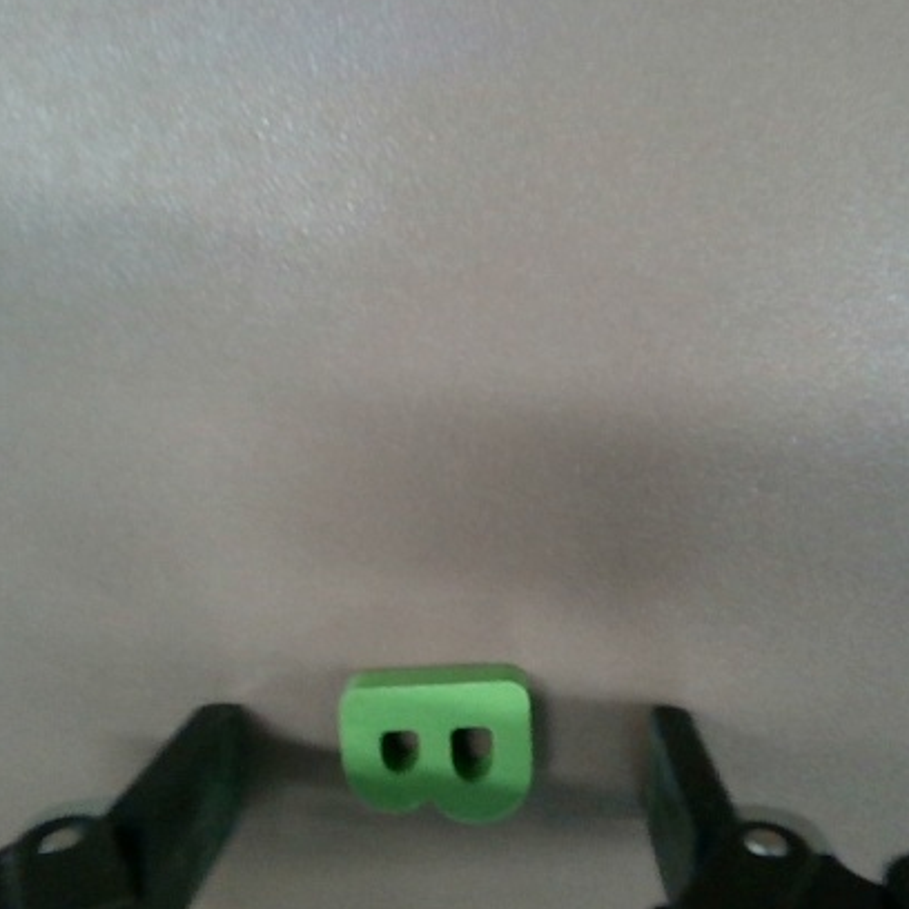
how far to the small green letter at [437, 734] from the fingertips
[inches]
1.2 in.
